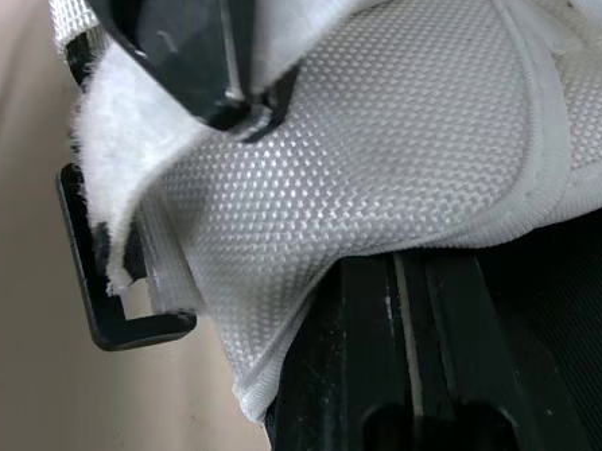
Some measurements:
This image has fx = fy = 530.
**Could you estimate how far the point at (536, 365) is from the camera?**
2.4 in.

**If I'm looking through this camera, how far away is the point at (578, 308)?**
3.2 in.

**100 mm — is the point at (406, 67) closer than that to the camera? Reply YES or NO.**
YES.

